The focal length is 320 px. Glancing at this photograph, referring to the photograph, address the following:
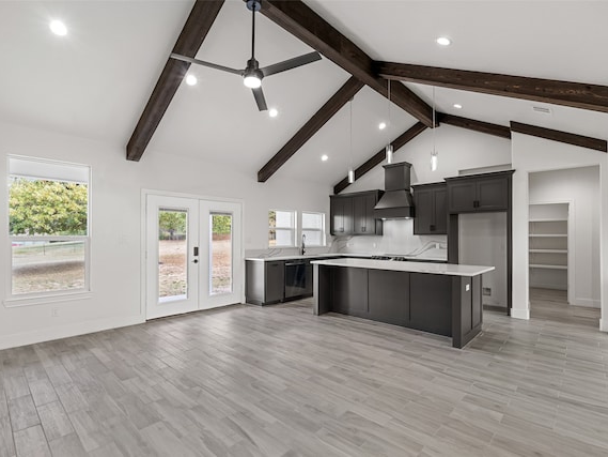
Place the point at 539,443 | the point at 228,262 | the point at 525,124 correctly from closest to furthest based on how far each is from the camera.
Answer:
the point at 539,443
the point at 525,124
the point at 228,262

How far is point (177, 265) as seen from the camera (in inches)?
223

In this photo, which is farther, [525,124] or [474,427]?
[525,124]

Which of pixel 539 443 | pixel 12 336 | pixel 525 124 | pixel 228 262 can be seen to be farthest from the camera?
pixel 228 262

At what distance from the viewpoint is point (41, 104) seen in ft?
12.9

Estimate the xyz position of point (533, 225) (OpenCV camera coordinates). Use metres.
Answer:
(5.76, -0.08, 8.16)

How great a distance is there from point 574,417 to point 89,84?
5792 millimetres

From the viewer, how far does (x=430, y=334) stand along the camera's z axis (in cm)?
445

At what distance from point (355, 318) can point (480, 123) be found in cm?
442

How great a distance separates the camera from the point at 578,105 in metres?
3.25

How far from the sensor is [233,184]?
649 cm

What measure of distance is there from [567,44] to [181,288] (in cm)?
584

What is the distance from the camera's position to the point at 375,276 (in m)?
5.09

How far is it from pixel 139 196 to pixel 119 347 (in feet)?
7.64

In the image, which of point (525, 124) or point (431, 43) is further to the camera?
point (525, 124)

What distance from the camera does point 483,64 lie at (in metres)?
3.44

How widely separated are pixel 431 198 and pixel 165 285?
5436mm

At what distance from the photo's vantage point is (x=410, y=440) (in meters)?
2.20

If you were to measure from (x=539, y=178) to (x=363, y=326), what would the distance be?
18.1 feet

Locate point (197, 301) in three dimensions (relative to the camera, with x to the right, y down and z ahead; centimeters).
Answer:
(-194, 132, 586)

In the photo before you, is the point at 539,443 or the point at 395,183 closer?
the point at 539,443

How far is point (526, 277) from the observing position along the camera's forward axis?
5.38 metres

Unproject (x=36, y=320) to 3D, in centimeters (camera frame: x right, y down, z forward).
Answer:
(-349, 120, 420)
